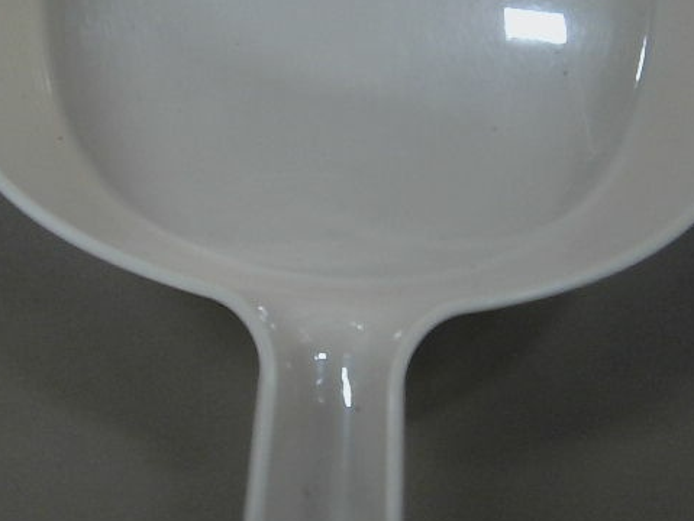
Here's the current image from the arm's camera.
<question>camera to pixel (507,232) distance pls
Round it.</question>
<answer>0.21m.</answer>
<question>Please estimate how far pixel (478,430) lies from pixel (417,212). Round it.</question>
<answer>0.07m.</answer>
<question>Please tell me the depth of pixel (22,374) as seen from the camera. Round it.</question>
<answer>0.20m.</answer>
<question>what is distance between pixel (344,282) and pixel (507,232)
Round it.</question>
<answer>0.05m.</answer>
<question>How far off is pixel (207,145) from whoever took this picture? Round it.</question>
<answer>0.21m.</answer>
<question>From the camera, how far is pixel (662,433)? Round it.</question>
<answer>0.20m.</answer>
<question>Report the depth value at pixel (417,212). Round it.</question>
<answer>0.21m.</answer>
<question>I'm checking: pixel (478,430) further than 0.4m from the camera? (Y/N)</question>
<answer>N.</answer>
